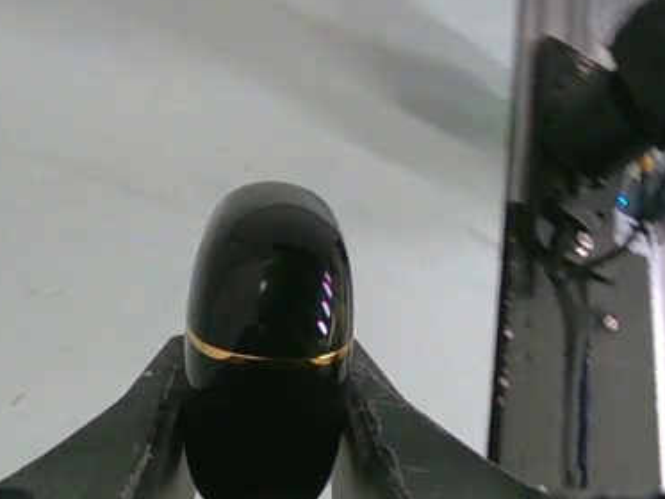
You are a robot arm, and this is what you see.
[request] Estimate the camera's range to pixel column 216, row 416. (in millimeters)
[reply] It's 98 mm away.
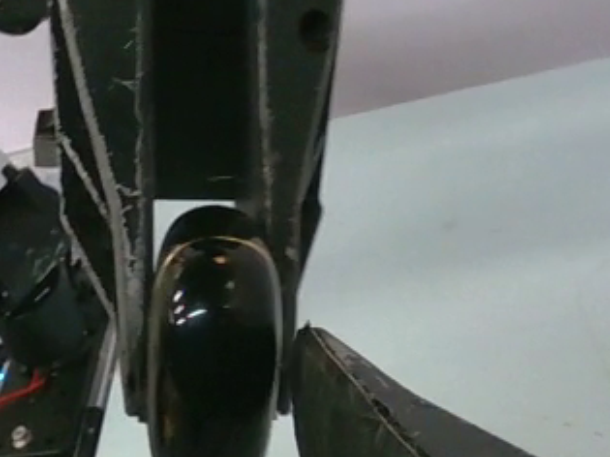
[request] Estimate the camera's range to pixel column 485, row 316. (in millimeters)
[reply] It's 541 mm away.
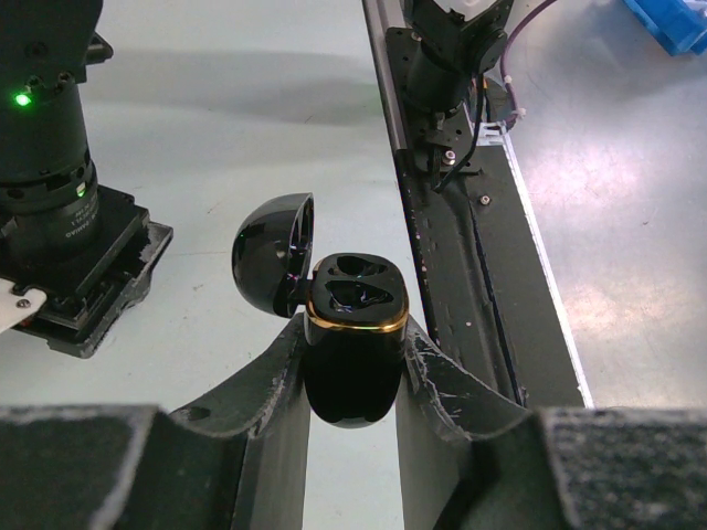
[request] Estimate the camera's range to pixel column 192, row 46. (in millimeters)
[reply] It's 484 mm away.
